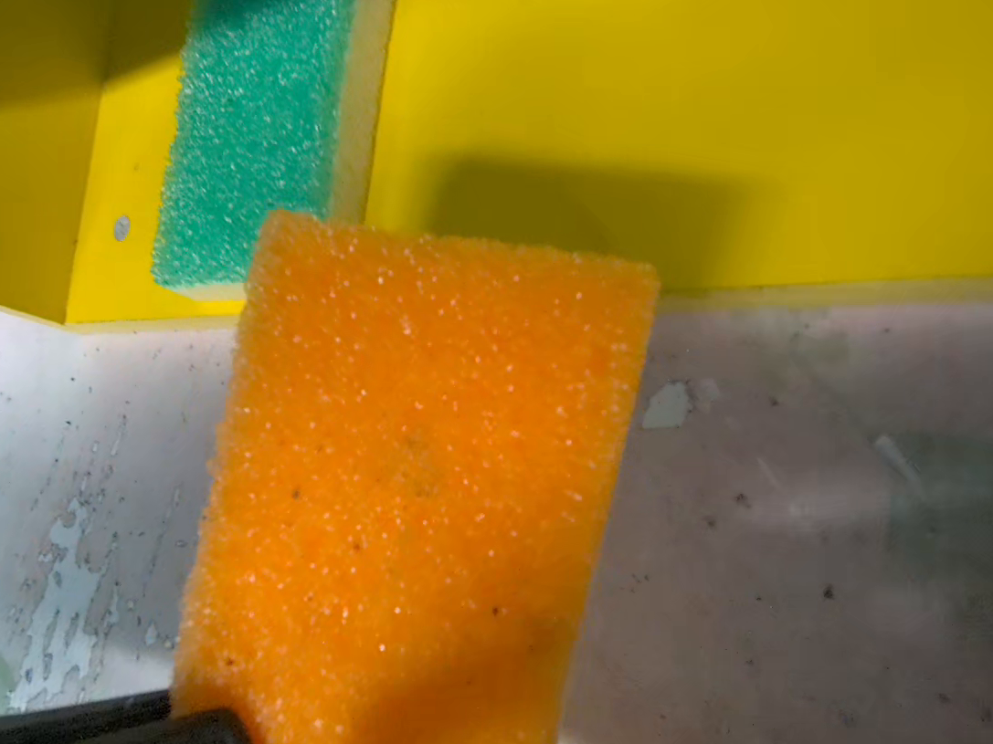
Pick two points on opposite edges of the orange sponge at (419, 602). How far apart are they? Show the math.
Physical span: about 6.5 cm
Edge pixels: (198, 555), (576, 636)
Span in pixels = sqrt((576 - 198)^2 + (636 - 555)^2) = 387 px
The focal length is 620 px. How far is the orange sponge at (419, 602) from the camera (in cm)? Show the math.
Depth = focal length * physical span / span in pixels = 620 * 6.5 / 387 = 10.4 cm
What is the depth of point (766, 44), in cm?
13.3
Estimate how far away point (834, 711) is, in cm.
12.4
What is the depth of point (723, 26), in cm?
13.8
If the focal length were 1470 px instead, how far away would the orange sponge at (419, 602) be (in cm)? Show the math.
Depth = focal length * physical span / span in pixels = 1470 * 6.5 / 387 = 24.7 cm
